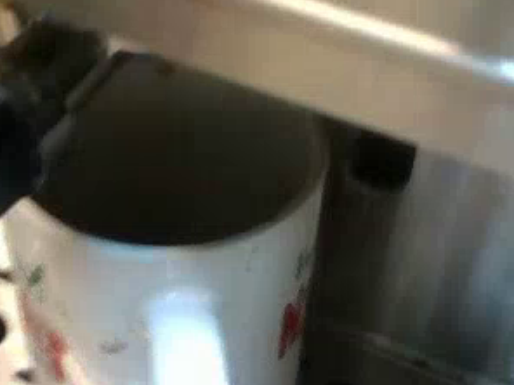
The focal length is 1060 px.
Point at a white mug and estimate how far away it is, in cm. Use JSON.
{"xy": [162, 250], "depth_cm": 24.8}
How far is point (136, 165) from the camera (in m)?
0.324
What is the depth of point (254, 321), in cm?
28.1
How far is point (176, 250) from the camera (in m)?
0.249
